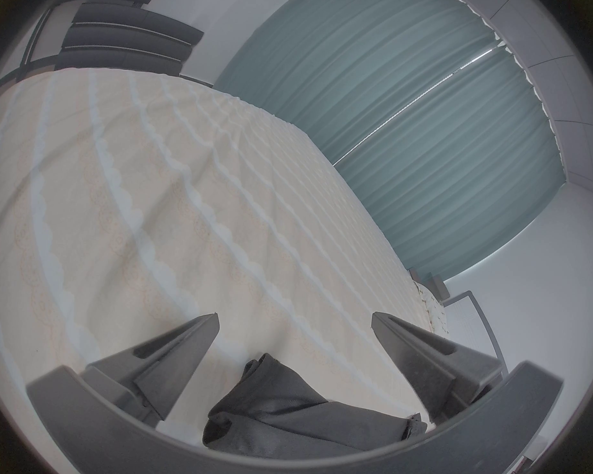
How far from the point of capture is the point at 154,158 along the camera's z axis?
0.469 ft

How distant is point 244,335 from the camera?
5.24 inches

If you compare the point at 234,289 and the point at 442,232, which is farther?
the point at 442,232

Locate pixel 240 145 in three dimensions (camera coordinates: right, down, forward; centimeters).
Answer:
(-11.5, -18.9, 30.8)

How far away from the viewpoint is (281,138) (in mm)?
572

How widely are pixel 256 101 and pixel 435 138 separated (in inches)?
69.55

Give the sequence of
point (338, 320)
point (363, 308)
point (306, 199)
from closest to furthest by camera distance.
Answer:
point (338, 320) → point (363, 308) → point (306, 199)

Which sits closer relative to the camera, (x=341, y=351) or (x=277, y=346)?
(x=277, y=346)

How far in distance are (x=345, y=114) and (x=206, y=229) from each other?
5.232 feet

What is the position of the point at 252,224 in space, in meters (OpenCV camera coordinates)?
(-0.058, -0.016, 0.217)

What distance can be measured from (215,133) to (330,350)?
0.40m

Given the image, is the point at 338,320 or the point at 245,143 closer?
the point at 338,320

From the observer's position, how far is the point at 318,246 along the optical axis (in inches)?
12.79

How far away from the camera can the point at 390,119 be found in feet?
3.64

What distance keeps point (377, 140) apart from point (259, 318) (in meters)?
1.59

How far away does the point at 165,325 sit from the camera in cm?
9.2

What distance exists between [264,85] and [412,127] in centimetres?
147.4

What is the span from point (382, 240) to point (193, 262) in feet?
3.54

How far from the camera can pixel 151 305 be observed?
0.299 feet

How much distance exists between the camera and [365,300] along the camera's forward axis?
1.160 ft

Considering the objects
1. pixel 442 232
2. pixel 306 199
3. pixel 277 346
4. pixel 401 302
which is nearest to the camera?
pixel 277 346

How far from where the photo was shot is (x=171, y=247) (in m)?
0.12

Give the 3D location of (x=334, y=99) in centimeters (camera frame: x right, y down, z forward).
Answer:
(34.0, -121.7, 119.5)
